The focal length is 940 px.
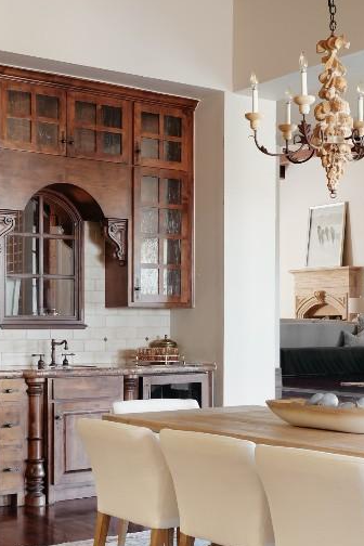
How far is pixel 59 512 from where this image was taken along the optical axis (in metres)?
5.64

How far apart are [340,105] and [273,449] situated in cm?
194

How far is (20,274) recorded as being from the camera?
651 centimetres

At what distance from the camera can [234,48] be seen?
682cm

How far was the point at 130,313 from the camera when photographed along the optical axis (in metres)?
7.09

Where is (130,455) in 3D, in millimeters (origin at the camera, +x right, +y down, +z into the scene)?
(-201, 711, 3657)

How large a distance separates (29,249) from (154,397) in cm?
134

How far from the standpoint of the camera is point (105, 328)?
6.95 meters

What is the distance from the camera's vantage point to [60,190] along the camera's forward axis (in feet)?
21.7

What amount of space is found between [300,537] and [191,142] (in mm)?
4465

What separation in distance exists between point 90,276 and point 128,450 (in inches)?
131

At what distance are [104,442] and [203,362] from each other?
10.3ft

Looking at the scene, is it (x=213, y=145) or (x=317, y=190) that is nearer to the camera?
(x=213, y=145)

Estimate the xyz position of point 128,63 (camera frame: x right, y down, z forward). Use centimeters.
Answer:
(-36, -139, 635)

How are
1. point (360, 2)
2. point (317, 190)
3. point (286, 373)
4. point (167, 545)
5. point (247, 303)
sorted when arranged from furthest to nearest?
1. point (317, 190)
2. point (286, 373)
3. point (247, 303)
4. point (360, 2)
5. point (167, 545)

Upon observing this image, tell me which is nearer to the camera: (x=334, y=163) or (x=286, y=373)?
(x=334, y=163)

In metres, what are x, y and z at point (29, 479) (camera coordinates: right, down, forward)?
(-0.95, 1.29, 5.87)

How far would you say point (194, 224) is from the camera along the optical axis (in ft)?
23.0

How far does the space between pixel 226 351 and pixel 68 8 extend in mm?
2564

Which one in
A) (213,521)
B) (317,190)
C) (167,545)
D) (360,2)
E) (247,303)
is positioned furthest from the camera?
(317,190)

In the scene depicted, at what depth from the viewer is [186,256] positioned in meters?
6.97

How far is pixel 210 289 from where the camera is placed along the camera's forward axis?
6.88 meters

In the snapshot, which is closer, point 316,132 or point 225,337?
point 316,132
